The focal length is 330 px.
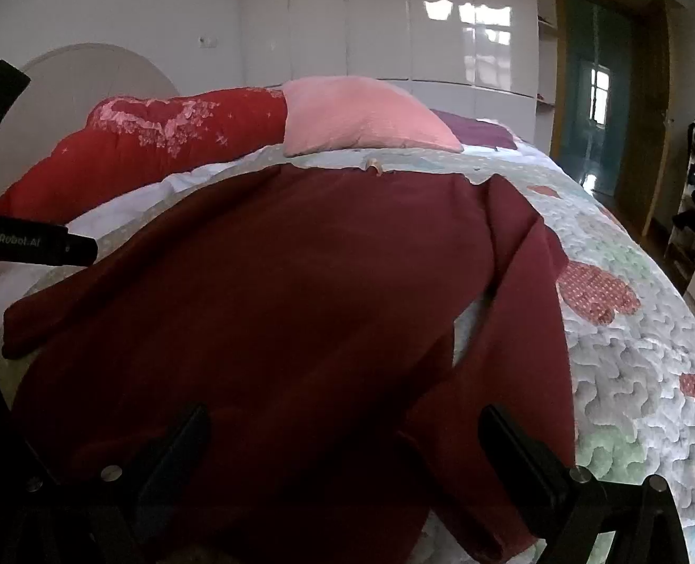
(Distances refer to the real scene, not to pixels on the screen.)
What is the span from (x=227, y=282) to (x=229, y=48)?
2.529 m

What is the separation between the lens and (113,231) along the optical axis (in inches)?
14.60

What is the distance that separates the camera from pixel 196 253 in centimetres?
27.2

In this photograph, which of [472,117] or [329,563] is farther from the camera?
[472,117]

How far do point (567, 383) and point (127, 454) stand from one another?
0.230 meters

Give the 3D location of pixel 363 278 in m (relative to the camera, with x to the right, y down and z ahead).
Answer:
(0.011, -0.003, 0.223)

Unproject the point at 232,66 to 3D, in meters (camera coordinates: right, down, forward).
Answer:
(-0.854, -1.659, 1.941)

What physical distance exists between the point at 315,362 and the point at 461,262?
5.27 inches

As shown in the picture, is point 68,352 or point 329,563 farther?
point 68,352

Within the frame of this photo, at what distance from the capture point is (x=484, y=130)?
86.6 centimetres

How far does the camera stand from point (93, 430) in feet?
0.417

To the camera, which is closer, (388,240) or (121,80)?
(388,240)

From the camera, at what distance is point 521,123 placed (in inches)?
68.84

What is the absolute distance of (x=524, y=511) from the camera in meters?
0.062

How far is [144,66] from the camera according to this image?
1.242m

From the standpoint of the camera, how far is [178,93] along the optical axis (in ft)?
5.163

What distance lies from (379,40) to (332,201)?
205.9 cm

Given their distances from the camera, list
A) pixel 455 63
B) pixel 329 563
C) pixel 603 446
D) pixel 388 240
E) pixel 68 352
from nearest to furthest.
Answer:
1. pixel 329 563
2. pixel 603 446
3. pixel 68 352
4. pixel 388 240
5. pixel 455 63

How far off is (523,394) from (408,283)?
10.5 centimetres

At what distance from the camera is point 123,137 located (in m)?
0.486

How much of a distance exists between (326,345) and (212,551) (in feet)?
0.393

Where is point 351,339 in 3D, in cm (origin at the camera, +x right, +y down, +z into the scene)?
(0.2, 3.1, 17.2)

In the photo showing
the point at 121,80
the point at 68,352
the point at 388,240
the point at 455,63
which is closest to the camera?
the point at 68,352
